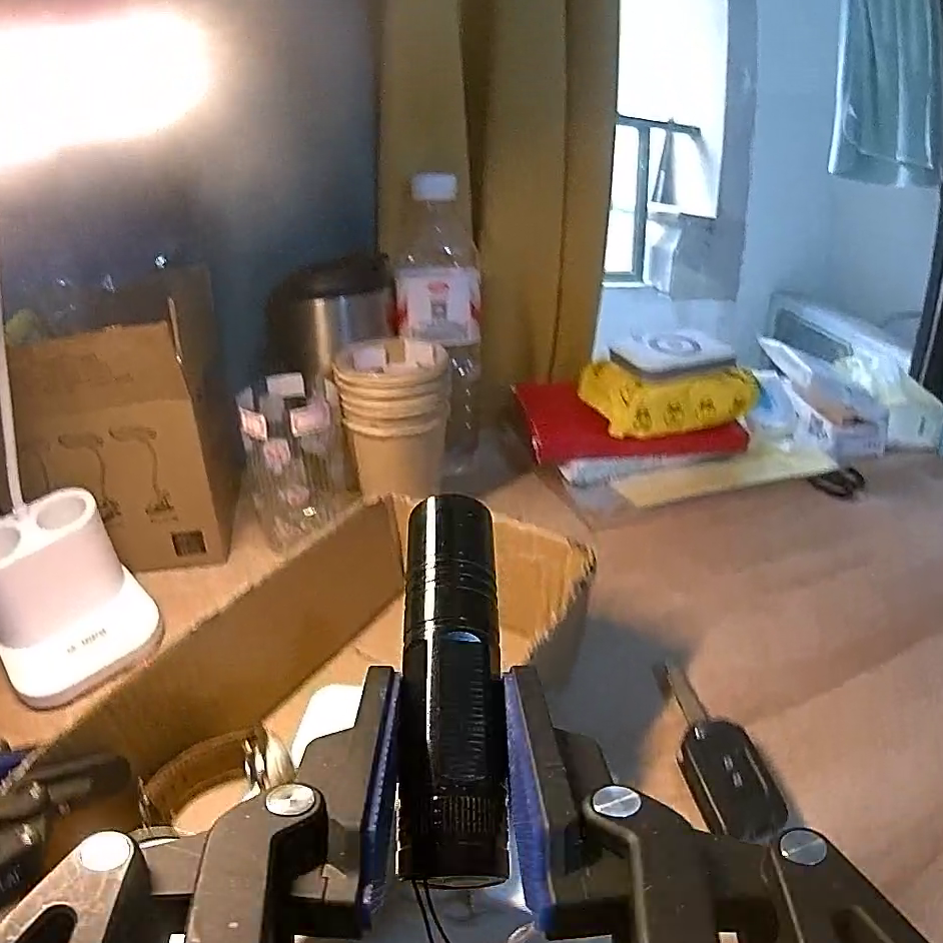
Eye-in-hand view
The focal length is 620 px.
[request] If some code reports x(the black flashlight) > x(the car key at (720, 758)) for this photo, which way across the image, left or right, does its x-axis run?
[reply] left
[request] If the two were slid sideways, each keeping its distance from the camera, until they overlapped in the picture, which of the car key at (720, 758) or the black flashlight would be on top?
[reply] the black flashlight
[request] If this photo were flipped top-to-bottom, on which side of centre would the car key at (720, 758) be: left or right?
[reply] right
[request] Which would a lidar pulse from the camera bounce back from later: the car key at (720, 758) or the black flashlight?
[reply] the car key
